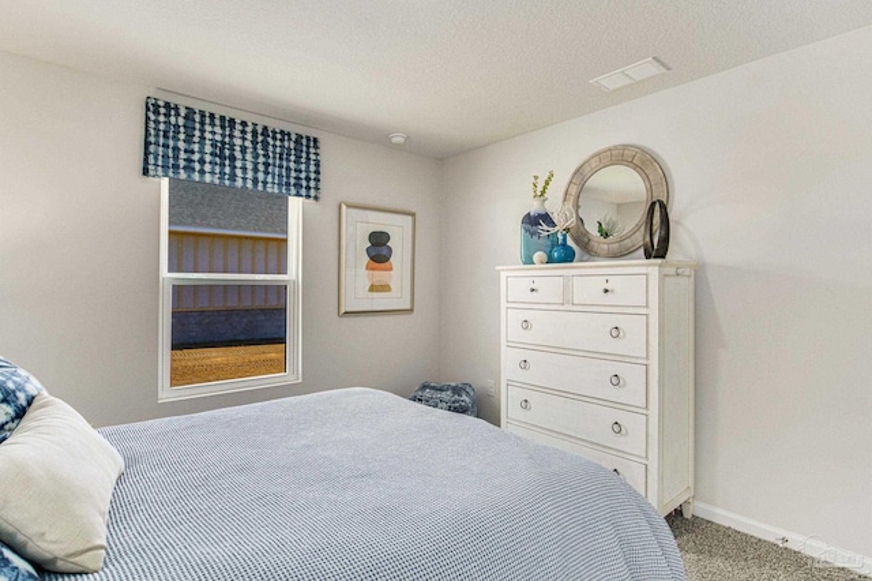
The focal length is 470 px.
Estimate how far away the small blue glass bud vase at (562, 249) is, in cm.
298.4
